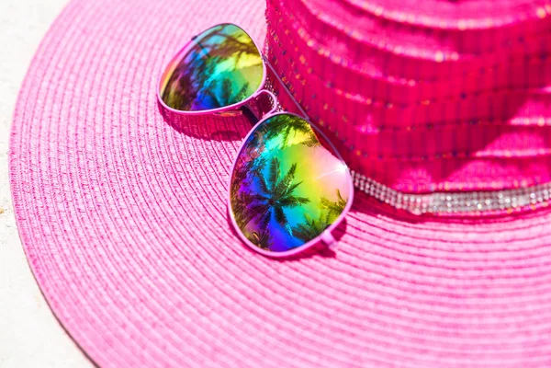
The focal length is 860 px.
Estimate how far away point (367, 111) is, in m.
0.359
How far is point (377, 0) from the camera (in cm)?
34.3
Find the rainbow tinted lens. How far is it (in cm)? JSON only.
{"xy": [286, 185], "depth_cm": 38.8}
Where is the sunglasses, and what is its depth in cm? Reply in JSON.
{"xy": [271, 153], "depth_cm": 39.6}
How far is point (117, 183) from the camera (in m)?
0.419
